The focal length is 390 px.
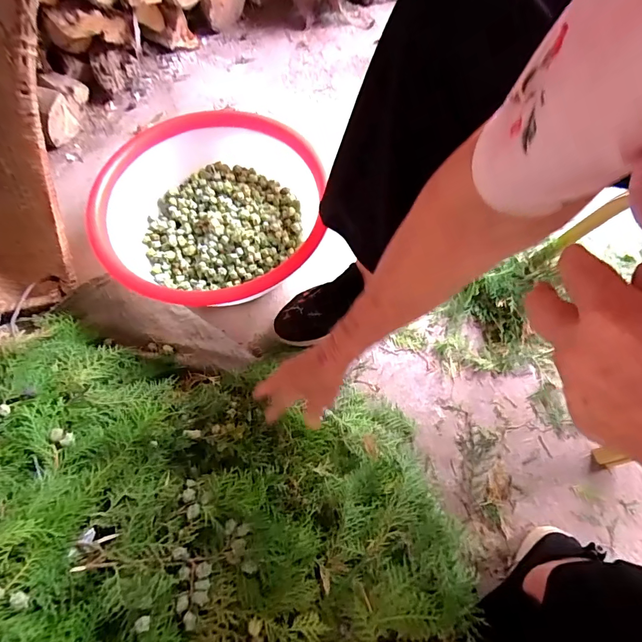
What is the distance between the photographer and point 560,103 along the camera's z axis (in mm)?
199

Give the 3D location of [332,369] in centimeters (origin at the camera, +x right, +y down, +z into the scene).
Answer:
(1.2, 5.0, 40.2)

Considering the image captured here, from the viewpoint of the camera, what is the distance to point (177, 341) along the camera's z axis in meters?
0.584

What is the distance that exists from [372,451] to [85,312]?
1.556ft

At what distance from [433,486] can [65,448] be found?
462 mm

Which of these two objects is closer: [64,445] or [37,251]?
[64,445]

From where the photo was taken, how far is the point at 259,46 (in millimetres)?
886

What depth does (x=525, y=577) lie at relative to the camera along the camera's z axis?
1.425 feet

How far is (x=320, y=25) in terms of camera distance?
90.7 cm

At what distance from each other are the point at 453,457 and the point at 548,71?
48.0cm

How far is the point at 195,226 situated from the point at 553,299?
587 millimetres

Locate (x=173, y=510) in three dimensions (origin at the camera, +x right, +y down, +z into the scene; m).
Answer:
(-0.158, 0.203, 0.419)

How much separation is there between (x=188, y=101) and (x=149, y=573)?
817mm

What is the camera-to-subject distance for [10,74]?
51.2cm

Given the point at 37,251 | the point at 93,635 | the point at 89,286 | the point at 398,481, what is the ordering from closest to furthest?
the point at 93,635
the point at 398,481
the point at 89,286
the point at 37,251

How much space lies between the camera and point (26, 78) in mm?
493

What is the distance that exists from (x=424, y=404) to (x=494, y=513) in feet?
0.543

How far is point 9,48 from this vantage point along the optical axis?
0.476m

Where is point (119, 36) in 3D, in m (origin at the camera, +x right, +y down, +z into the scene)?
(-0.392, -0.554, 0.761)

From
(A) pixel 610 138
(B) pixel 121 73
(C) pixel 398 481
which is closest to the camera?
(A) pixel 610 138

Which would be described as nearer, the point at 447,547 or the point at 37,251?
the point at 447,547

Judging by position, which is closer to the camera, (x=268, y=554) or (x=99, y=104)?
(x=268, y=554)

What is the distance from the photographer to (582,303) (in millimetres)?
171
